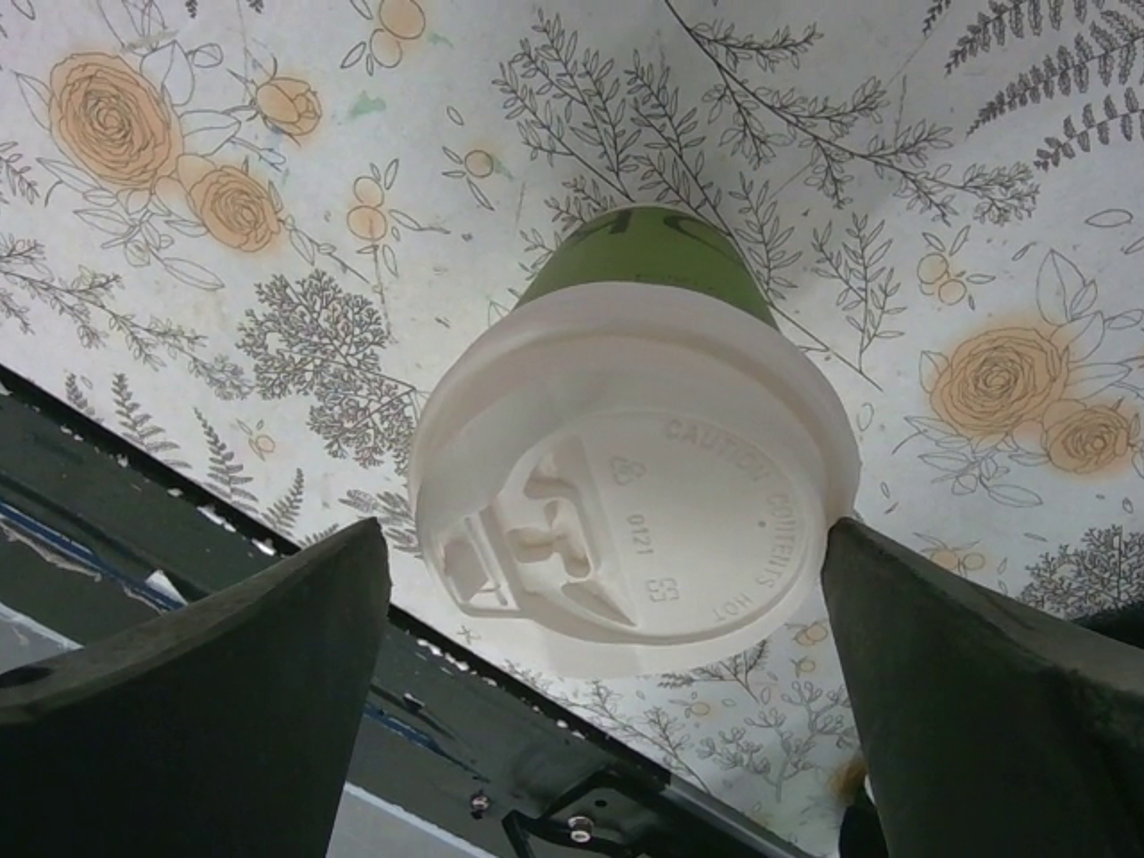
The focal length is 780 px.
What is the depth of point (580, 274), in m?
0.18
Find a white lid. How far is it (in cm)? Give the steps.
Location: (635, 456)
Opposite edges: (412, 479), (855, 479)
Span in the image = 855 − 412 = 443 px
Physical span ≈ 8.3 cm
Depth = focal length × physical span ÷ span in the image = 780 × 8.3 ÷ 443 = 14.6 cm
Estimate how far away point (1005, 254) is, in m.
0.23
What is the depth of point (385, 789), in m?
0.41
